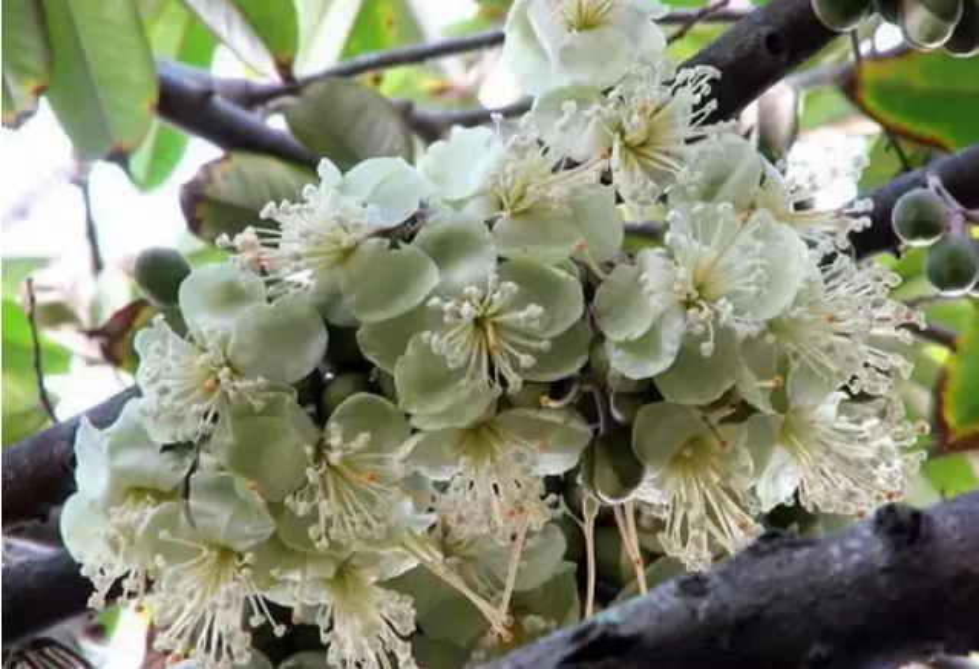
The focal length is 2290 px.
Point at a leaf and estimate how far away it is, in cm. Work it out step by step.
Location: (238, 192)
Edges: (184, 213), (308, 170)
Span in the image = sqrt((308 - 184)^2 + (213 - 170)^2) = 131 px
Real span: about 3.8 cm
Depth = focal length * real span / span in the image = 2290 * 3.8 / 131 = 66.4 cm
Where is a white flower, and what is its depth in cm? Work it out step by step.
Location: (832, 452)
Edges: (751, 447), (916, 460)
Span in the image = sqrt((916 - 751)^2 + (460 - 447)^2) = 166 px
Real span: about 4.2 cm
Depth = focal length * real span / span in the image = 2290 * 4.2 / 166 = 57.9 cm
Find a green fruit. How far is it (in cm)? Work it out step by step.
Location: (612, 467)
Edges: (609, 434), (613, 502)
Span in the image = sqrt((613 - 609)^2 + (502 - 434)^2) = 68 px
Real span: about 1.7 cm
Depth = focal length * real span / span in the image = 2290 * 1.7 / 68 = 57.2 cm
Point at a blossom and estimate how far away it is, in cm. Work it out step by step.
Location: (345, 239)
Edges: (219, 244), (422, 207)
Span in the image = sqrt((422 - 219)^2 + (244 - 207)^2) = 206 px
Real span: about 5.0 cm
Depth = focal length * real span / span in the image = 2290 * 5.0 / 206 = 55.6 cm
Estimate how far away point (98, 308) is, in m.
0.79
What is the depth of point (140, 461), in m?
0.56
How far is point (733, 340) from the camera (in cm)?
53.9
